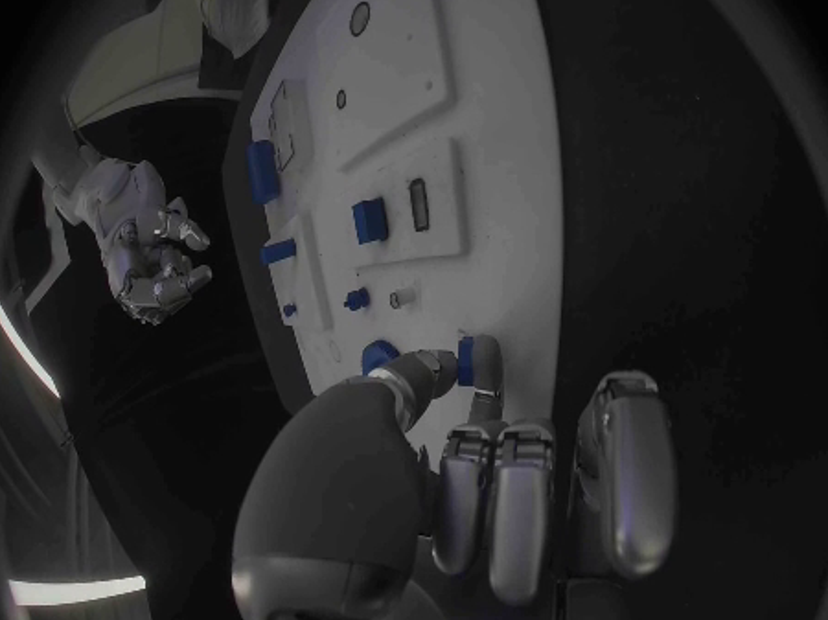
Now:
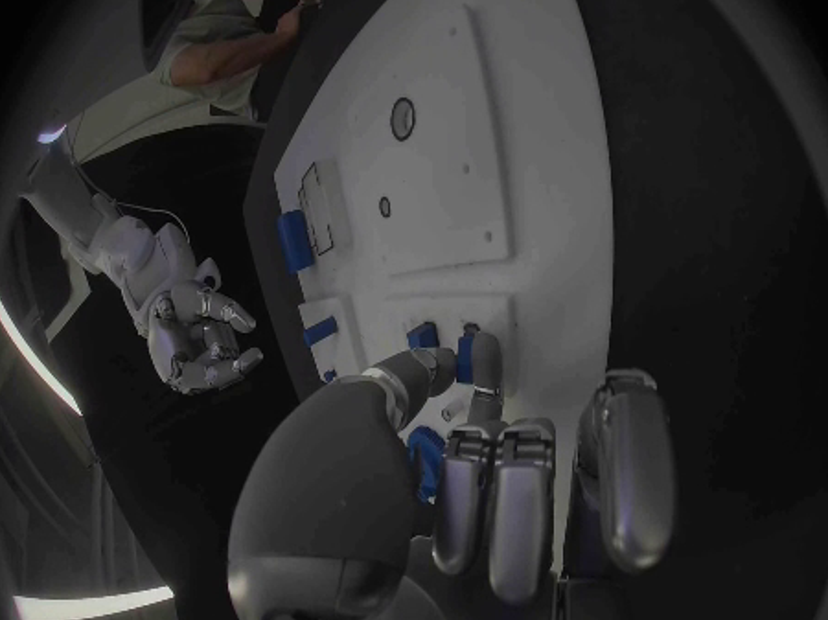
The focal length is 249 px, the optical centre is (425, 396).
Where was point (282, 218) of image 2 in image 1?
[252, 146]
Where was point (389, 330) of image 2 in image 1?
[342, 231]
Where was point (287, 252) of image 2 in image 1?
[254, 181]
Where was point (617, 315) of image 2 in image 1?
[568, 135]
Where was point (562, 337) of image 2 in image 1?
[510, 167]
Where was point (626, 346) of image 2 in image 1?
[583, 166]
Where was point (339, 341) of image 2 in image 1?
[298, 264]
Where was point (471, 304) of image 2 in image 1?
[415, 161]
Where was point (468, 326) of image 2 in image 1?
[413, 182]
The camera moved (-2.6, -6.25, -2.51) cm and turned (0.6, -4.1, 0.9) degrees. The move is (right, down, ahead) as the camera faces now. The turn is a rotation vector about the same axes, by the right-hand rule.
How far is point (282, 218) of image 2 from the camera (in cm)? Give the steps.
Match in image 1: (252, 146)
Lens distortion: too large to triangulate
Depth by eye ≈ 23.5 cm
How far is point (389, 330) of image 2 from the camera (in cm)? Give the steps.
Match in image 1: (342, 231)
Lens distortion: too large to triangulate
Depth by eye ≈ 21.1 cm
